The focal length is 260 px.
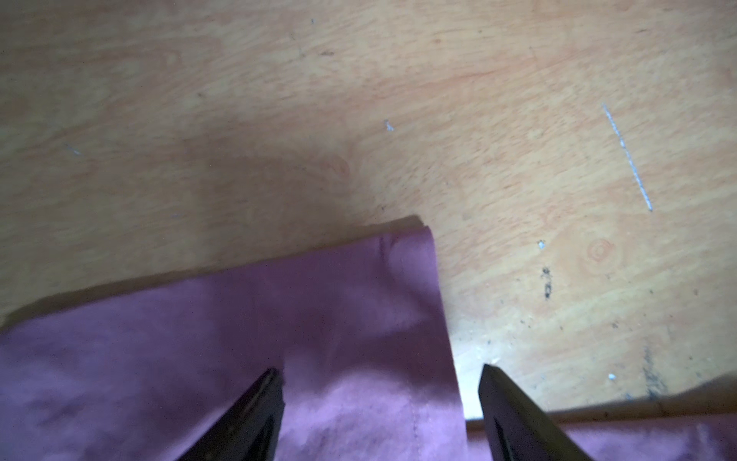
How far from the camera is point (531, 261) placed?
0.385 feet

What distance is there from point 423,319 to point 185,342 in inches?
3.61

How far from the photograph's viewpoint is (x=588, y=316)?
0.123 m

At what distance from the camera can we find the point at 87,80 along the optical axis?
90 millimetres

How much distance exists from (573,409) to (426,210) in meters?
0.115

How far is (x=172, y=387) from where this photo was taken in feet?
0.313

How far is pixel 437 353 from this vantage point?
0.109m

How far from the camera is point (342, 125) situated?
0.104m

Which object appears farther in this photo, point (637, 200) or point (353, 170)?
point (637, 200)

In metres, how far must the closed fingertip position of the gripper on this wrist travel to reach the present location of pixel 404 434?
0.030

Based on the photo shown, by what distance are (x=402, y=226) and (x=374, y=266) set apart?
20 mm

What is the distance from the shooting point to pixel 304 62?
10.1 centimetres

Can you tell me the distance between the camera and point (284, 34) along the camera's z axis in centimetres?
9.9

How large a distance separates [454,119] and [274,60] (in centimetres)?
7.5

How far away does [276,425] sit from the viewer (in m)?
0.092

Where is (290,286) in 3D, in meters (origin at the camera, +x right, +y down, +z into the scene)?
(-0.033, 0.020, 0.101)

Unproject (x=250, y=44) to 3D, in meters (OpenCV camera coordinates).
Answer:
(-0.047, -0.067, 0.098)

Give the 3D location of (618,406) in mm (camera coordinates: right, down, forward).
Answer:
(120, 81, 127)

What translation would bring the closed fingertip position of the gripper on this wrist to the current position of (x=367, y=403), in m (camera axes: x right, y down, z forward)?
(-0.003, 0.014, 0.008)

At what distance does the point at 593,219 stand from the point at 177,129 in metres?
0.181

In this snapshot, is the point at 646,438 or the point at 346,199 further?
the point at 646,438

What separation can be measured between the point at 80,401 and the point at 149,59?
0.117m

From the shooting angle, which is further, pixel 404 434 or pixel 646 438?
pixel 646 438

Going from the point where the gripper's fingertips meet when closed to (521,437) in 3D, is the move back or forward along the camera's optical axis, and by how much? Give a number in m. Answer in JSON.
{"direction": "back", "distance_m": 0.033}

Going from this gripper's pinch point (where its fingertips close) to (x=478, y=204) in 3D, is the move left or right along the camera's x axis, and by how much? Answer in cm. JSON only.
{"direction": "right", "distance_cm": 4.5}
